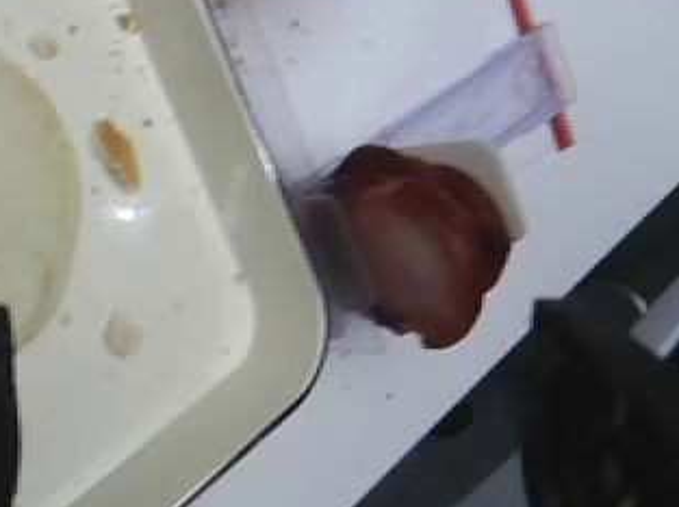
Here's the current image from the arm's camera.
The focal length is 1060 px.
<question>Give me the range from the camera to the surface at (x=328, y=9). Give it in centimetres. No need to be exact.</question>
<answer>37 centimetres.</answer>
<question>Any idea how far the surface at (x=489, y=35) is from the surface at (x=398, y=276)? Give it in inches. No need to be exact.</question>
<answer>6 inches.</answer>
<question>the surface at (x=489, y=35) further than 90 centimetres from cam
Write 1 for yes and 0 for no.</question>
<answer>0</answer>
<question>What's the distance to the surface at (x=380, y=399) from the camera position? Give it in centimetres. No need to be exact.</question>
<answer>40 centimetres.</answer>
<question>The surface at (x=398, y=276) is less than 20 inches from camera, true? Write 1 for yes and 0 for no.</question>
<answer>1</answer>
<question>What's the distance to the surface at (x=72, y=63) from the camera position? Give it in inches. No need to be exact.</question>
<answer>12 inches.</answer>
